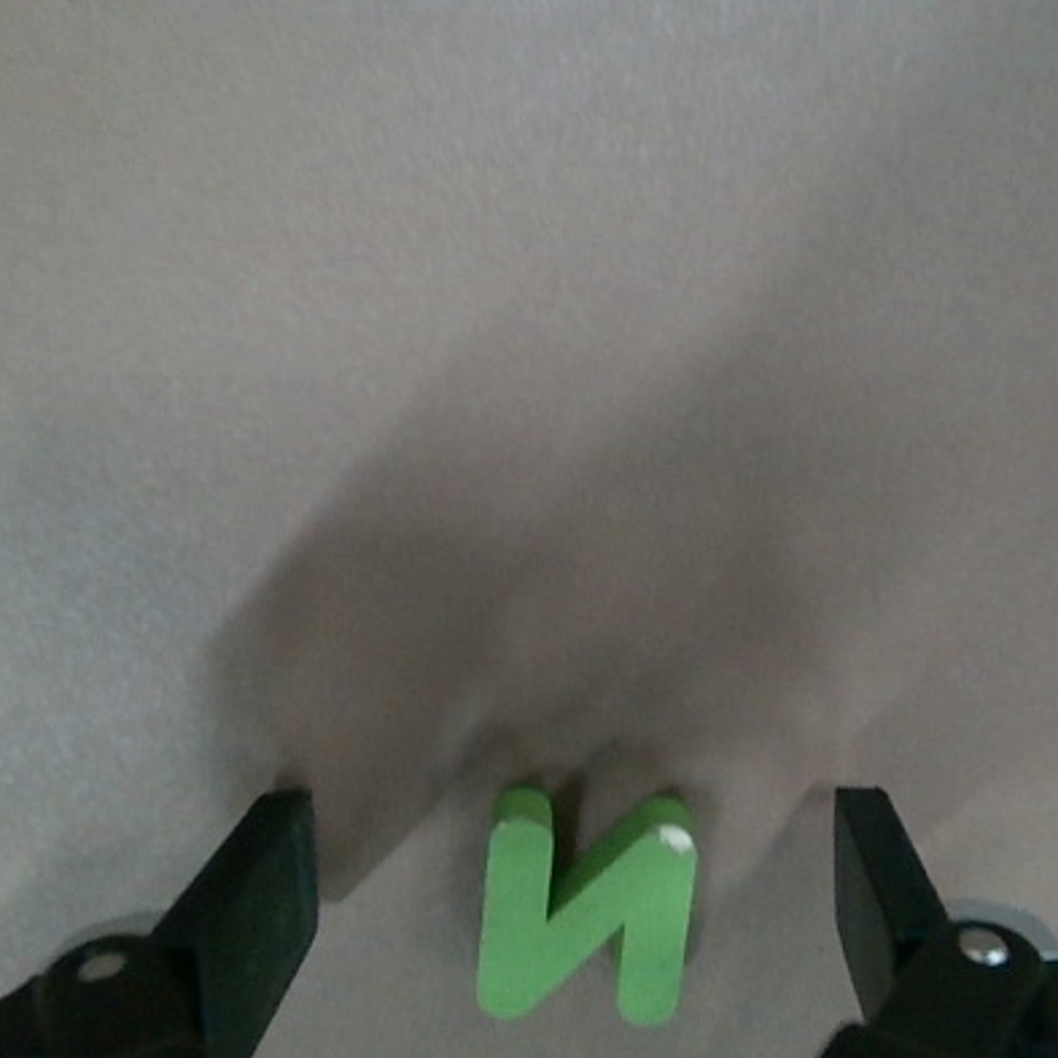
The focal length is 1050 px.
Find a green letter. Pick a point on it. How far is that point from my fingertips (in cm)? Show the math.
Where the fingertips would meet: pixel (572, 822), depth ≈ 16.4 cm
Green letter: pixel (631, 884), depth ≈ 14.5 cm
Ahead = object depth − fingertip depth = 14.5 − 16.4 = -1.9 cm
Right of the fingertips ≈ 0.9 cm
Down from the fingertips ≈ 0.2 cm
Distance = √(ahead² + right² + down²) = √((-1.9)² + 0.9² + 0.2²) = 2.1 cm
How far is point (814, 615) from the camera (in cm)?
15.1
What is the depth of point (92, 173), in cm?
13.3
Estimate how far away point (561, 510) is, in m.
0.14
